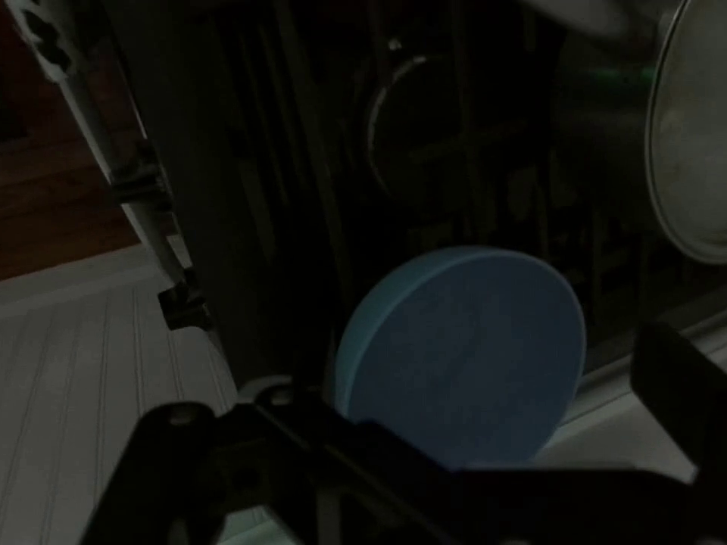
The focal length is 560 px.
(1) How far does the camera sit from pixel [27, 108]? Tell me briefly.
Solution: About 1099 millimetres.
(2) I wonder if pixel [201, 110] is further away from the camera than pixel [226, 474].
Solution: Yes.
(3) Pixel [132, 262] is it farther from camera than pixel [14, 342]?
Solution: Yes.
(4) Tell me if pixel [95, 229] is beyond 720 millimetres from the camera.
Solution: Yes.
(5) Work out how far pixel [159, 489] is from the camera's viewpoint. Tell me briefly.
Solution: About 89 millimetres from the camera.
(6) What is the Euclidean distance between pixel [14, 342] and pixel [159, 489]? Tell me briefly.
Solution: I get 966 millimetres.
(7) Tell me the distance between pixel [226, 474] and pixel [27, 108]. Tell me briefly.
Solution: roughly 1220 millimetres
